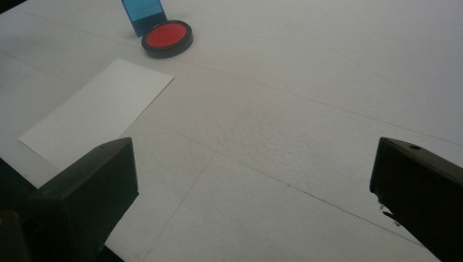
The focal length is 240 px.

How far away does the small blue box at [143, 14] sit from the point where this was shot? around 0.325 m
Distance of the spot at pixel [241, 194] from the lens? around 0.188 m
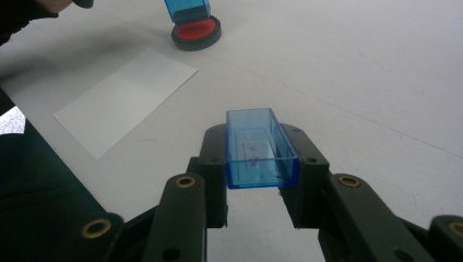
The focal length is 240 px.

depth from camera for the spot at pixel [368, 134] around 0.201 m
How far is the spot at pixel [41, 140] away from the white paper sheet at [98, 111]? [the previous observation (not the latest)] around 0.063 m
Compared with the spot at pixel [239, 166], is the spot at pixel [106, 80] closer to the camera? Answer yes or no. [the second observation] no
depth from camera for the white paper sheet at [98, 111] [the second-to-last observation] around 0.264 m
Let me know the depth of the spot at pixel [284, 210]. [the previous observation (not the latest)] around 0.175 m
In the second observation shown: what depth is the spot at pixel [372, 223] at around 0.054 m
